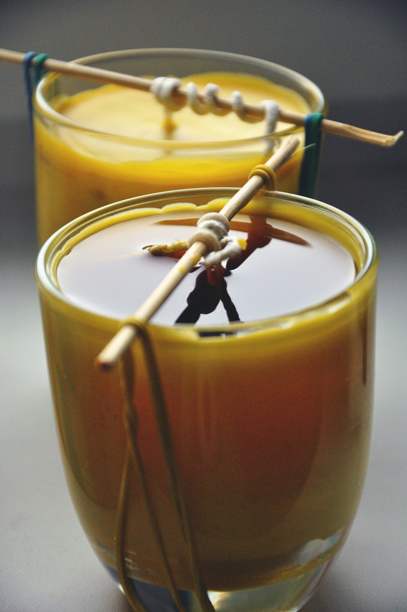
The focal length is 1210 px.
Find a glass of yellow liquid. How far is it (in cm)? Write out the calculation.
Pixel: (144, 137)
Edge pixels: (36, 157), (320, 95)
Size in the image = √((320 − 36)² + (157 − 95)²) = 291 px
True size ≈ 8.2 cm
Distance = focal length × true size ÷ size in the image = 1210 × 8.2 ÷ 291 = 34.1 cm
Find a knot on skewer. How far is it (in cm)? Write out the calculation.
Pixel: (211, 101)
Edge pixels: (151, 87), (277, 117)
Size in the image = √((277 − 151)² + (117 − 87)²) = 130 px
True size ≈ 3.7 cm
Distance = focal length × true size ÷ size in the image = 1210 × 3.7 ÷ 130 = 34.4 cm
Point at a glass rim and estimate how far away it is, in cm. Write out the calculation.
Pixel: (209, 192)
Edge pixels: (40, 253), (375, 258)
Size in the image = √((375 − 40)² + (258 − 253)²) = 335 px
True size ≈ 7.2 cm
Distance = focal length × true size ÷ size in the image = 1210 × 7.2 ÷ 335 = 26.0 cm
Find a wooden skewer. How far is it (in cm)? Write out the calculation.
Pixel: (187, 261)
Edge pixels: (99, 366), (294, 136)
Size in the image = √((294 − 99)² + (366 − 136)²) = 302 px
True size ≈ 5.7 cm
Distance = focal length × true size ÷ size in the image = 1210 × 5.7 ÷ 302 = 22.8 cm
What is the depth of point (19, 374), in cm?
39.1
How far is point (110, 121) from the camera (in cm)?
36.4
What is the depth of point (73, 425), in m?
0.25
